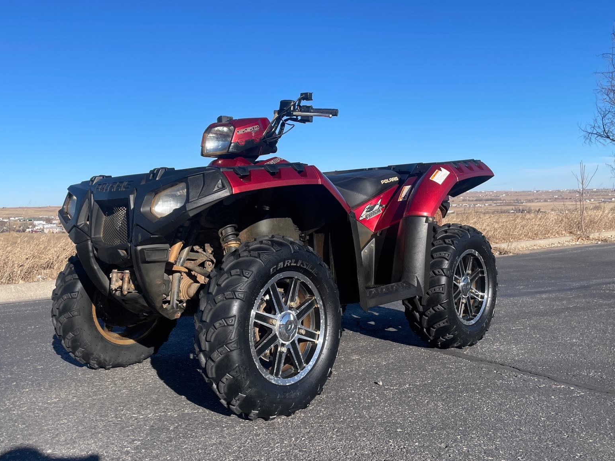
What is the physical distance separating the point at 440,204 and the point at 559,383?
1761 millimetres

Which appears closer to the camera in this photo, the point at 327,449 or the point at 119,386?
the point at 327,449

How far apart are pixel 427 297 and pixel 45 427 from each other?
2820 mm

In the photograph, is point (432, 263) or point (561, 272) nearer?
point (432, 263)

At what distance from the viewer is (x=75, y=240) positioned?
3.64 metres

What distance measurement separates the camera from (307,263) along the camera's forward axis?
11.4 ft

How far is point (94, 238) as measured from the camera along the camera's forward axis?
3.55 m

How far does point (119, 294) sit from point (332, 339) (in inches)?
54.3

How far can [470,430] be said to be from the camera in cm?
307

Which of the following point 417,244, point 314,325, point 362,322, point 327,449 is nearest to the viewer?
point 327,449

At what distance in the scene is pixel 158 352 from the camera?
4.91 meters

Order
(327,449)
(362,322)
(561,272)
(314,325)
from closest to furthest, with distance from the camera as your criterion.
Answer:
(327,449) < (314,325) < (362,322) < (561,272)

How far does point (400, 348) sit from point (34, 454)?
2964 millimetres

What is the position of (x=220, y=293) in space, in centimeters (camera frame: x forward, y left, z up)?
(310, 48, -34)

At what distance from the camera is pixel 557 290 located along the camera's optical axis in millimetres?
7903

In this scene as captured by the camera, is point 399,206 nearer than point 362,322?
Yes

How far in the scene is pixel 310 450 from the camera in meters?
2.87

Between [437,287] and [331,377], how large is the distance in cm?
112

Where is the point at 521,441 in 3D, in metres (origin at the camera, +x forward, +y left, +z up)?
(2.92, -1.08, -1.06)

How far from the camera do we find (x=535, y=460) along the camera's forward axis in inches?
107

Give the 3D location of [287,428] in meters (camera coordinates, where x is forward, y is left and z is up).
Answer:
(3.18, 0.11, -1.10)

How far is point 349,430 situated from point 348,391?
2.14 ft

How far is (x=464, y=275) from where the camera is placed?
4895 millimetres
